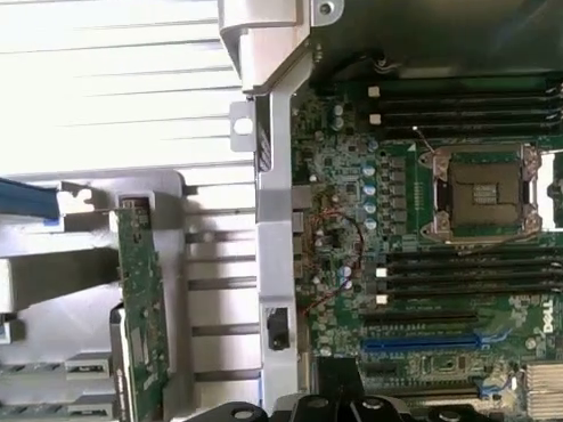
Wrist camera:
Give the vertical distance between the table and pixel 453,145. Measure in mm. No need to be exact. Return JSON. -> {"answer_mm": 24}
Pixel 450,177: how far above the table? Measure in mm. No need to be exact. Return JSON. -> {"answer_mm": 25}
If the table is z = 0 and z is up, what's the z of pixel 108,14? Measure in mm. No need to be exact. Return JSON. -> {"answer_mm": 0}
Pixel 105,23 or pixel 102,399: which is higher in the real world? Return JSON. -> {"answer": "pixel 102,399"}
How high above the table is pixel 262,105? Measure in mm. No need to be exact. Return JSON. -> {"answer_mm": 158}
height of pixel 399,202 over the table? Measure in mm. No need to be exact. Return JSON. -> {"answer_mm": 29}
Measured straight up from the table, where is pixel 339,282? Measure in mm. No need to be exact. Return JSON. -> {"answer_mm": 21}
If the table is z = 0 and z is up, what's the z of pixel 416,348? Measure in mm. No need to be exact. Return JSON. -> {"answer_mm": 24}
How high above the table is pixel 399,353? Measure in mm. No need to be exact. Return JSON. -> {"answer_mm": 19}
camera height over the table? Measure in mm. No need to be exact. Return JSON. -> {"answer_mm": 381}
